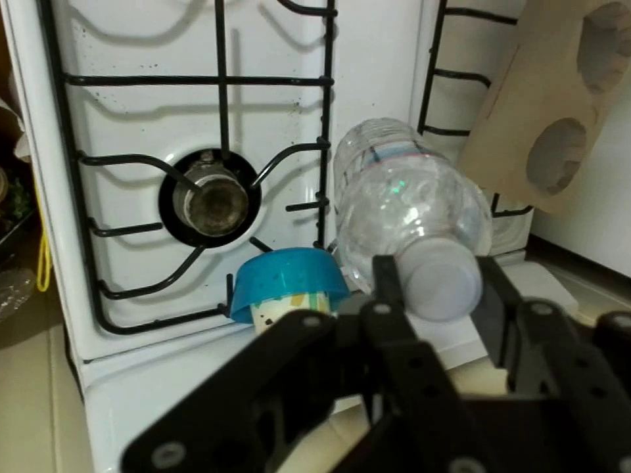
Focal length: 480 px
### Which lies at the greater depth: the surface at [547, 111] or the surface at [10, 371]?
The surface at [10, 371]

### How much more depth does the surface at [345, 125] have than the surface at [152, 51]?
87 mm

### Tell me whether the surface at [226, 39] is closer to the camera than the surface at [77, 434]. Answer yes or no.
Yes

### Depth of the surface at [211, 179] from the viewer?
450 mm

### For the log: distance between the surface at [547, 111] and the surface at [10, 371]?
653 mm

